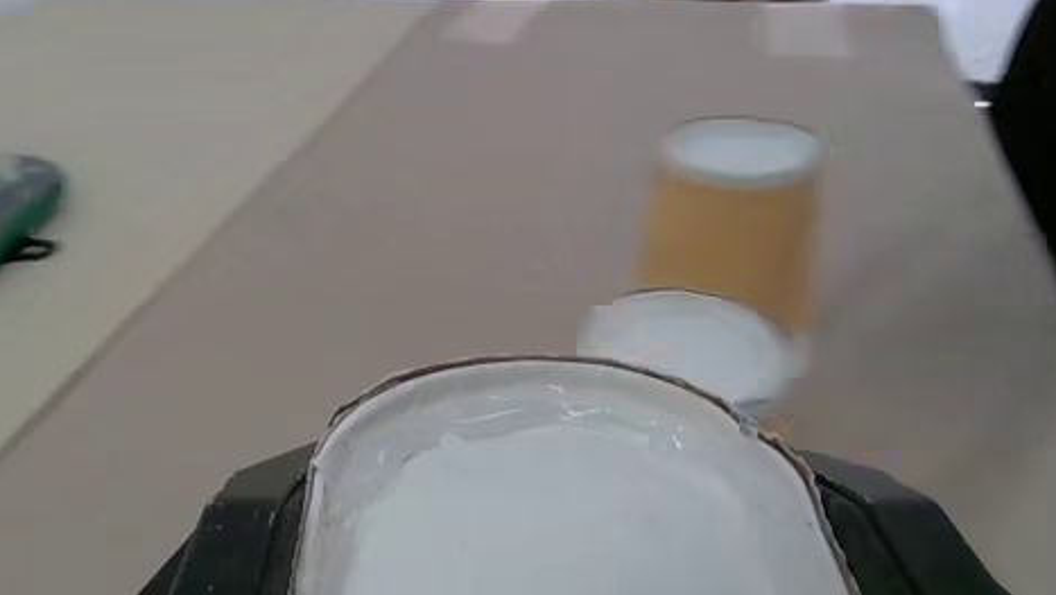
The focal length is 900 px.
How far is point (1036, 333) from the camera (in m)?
0.34
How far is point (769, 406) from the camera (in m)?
0.19
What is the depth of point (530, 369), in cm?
9.5
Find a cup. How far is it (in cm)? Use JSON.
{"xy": [731, 211], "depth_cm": 27.4}
